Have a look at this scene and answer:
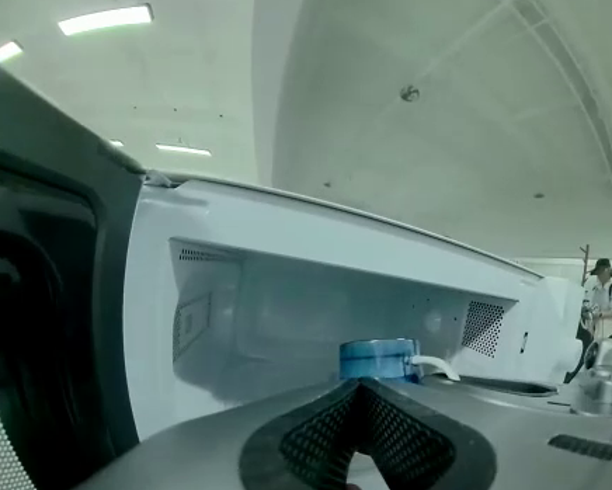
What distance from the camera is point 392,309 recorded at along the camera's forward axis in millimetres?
363

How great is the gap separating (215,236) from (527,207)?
5.866 metres

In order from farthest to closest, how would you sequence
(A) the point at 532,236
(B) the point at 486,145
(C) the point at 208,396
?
(A) the point at 532,236, (B) the point at 486,145, (C) the point at 208,396

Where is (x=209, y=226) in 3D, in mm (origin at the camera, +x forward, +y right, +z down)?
(107, -48, -10)

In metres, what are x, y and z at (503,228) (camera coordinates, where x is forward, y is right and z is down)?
(4.117, 5.047, -0.643)

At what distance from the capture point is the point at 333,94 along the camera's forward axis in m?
2.697

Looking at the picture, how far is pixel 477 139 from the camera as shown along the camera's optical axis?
253.6 centimetres

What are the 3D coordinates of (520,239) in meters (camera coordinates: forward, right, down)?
(4.066, 5.775, -0.394)

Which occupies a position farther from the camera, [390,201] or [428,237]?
[390,201]

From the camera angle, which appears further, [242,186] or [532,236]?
[532,236]

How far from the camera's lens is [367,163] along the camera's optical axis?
400.4 cm

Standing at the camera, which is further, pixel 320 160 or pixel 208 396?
pixel 320 160

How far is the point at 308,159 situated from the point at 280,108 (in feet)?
8.788

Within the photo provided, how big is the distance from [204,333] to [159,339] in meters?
0.182

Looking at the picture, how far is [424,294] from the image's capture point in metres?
0.283

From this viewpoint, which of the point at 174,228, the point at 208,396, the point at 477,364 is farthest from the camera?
the point at 208,396

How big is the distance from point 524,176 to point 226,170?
6.254m

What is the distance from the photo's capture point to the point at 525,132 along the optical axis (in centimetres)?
194.6

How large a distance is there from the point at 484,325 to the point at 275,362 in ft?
1.092

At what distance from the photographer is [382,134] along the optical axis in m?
3.172

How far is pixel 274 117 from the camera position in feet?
5.689

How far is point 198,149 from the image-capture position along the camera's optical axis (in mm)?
4430

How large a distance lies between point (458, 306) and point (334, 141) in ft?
12.801
